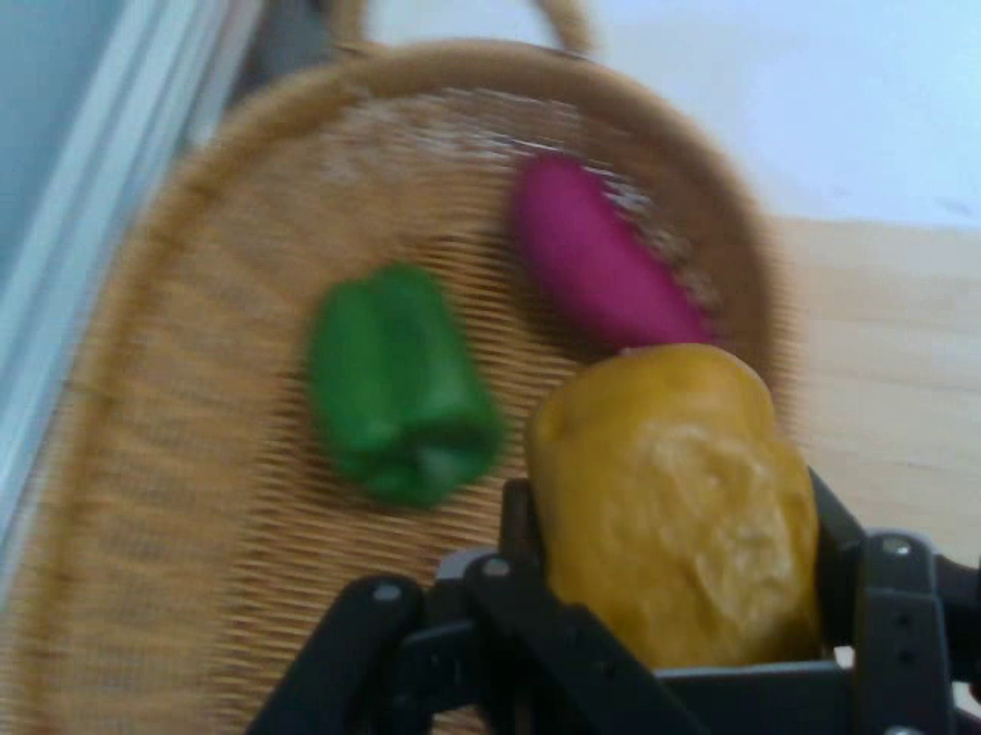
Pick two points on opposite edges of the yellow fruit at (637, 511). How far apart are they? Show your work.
Real span ≈ 4.5 cm
Opposite edges: (540, 521), (813, 494)
Span in pixels = √((813 − 540)² + (521 − 494)²) = 274 px
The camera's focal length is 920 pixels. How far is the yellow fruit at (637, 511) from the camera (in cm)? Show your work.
Distance from the camera = focal length × real span / span in pixels = 920 × 4.5 / 274 = 15.1 cm
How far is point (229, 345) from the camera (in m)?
0.399
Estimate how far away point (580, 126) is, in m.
0.379
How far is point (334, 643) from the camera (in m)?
0.119
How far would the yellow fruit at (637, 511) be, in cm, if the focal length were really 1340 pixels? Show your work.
Distance from the camera = focal length × real span / span in pixels = 1340 × 4.5 / 274 = 22.0 cm
